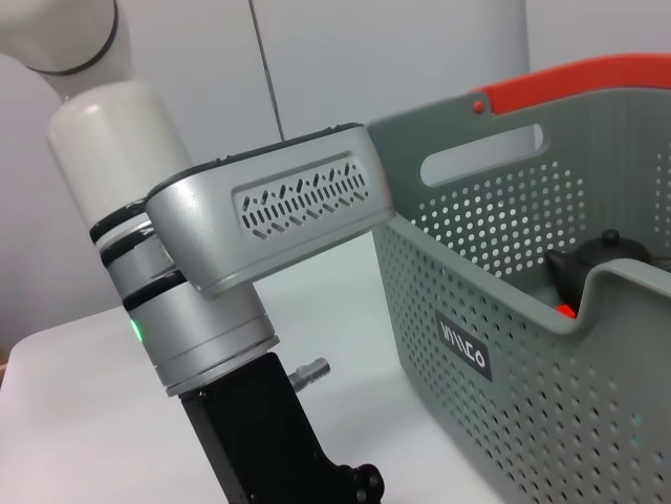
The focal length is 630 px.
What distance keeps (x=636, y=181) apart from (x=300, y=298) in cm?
33.0

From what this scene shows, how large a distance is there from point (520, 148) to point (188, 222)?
72.3 centimetres

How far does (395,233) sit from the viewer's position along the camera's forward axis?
392 mm

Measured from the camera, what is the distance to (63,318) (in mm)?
781

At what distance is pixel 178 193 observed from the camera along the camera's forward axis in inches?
9.44

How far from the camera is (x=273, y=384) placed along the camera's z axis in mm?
272

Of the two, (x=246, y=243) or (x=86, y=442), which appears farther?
(x=86, y=442)

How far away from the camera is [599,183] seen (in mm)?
538

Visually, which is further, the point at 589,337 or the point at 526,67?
the point at 526,67

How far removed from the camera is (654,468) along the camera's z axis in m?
0.231

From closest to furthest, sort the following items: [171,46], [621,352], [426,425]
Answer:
1. [621,352]
2. [426,425]
3. [171,46]

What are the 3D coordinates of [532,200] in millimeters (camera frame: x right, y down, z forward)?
(159, -47, 534)

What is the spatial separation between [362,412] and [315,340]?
119 millimetres

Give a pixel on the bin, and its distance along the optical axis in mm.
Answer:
(545, 345), 265 mm

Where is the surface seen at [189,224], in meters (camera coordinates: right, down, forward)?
(-0.057, -0.012, 0.239)

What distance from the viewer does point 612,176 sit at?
533 millimetres

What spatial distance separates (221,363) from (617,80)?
0.403m

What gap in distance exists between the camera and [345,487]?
0.284 meters
